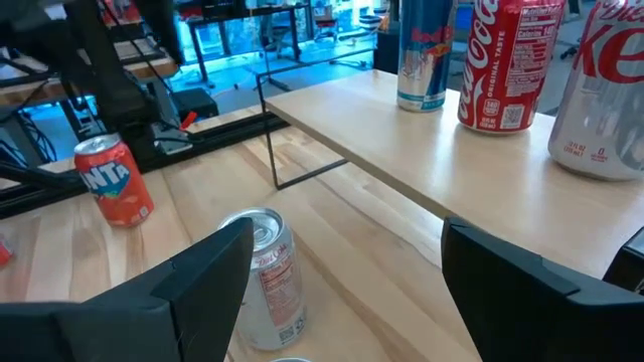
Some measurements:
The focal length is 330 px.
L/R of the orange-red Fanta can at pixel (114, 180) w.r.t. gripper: Left
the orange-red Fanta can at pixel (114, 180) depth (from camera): 0.425 m
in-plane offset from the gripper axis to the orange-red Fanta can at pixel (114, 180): 0.282 m left / 0.095 m down
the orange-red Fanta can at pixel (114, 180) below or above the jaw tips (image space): Above
